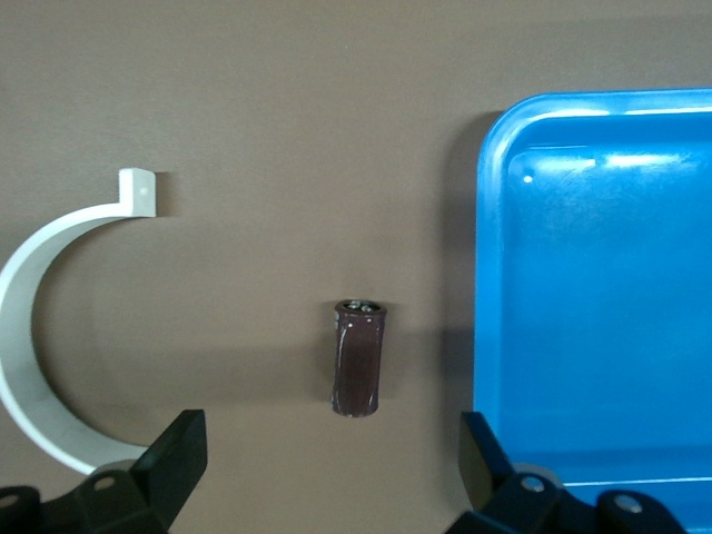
Input: Is the electrolytic capacitor near (359, 358) nearer than 0.16 m to the camera or not? True or false?
Output: False
Input: Work out how far point (117, 175) is from the camera's viewpoint. No need to be exact.
Output: Approximately 0.24 m.
Input: What's the distance from my viewpoint to the white curved bracket near (16, 333)? No need to be exact.
Output: Approximately 0.25 m.
Input: What depth would a depth sensor at the camera report for point (403, 385)? No need to be exact.
Output: I'd estimate 0.27 m.
Input: Could you estimate how far point (389, 51) is from the camera? No need to be exact.
Output: Looks like 0.23 m.
